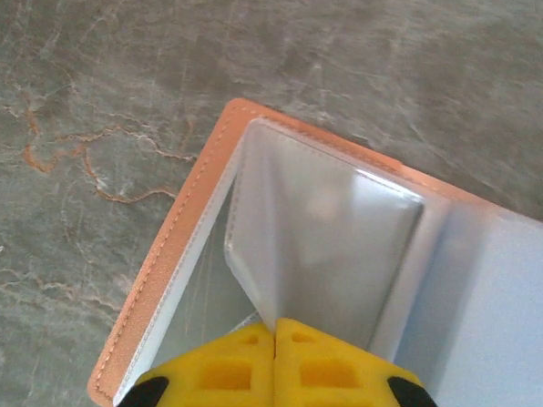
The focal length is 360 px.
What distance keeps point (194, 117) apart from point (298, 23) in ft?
0.157

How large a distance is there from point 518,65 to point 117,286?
14.5 centimetres

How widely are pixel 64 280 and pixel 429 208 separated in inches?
4.68

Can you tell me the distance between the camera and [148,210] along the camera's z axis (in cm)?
11.9

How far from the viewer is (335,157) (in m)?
0.109

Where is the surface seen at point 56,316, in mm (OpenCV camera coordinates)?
(-71, 37, 118)

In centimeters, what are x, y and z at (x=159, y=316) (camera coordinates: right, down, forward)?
(-3.5, 3.6, 11.2)

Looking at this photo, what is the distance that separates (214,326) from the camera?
4.29 inches

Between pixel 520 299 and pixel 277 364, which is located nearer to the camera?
pixel 277 364

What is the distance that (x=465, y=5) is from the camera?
4.50 inches

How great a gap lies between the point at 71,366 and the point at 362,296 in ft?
0.312

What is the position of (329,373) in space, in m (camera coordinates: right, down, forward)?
(0.012, 0.035, 0.072)

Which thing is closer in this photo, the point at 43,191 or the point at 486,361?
the point at 486,361

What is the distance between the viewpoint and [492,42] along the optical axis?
0.365 ft

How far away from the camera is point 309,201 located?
0.108 metres

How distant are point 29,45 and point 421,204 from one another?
151 mm

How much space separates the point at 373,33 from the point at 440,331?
0.313 feet

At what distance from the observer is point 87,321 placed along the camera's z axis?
116 millimetres

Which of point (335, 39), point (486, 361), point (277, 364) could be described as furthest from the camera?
point (335, 39)

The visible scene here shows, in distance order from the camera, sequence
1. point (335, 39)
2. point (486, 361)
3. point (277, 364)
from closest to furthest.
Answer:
point (277, 364)
point (486, 361)
point (335, 39)

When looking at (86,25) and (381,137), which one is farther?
(86,25)

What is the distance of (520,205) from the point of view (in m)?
0.103

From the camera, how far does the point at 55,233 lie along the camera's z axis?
0.122 metres
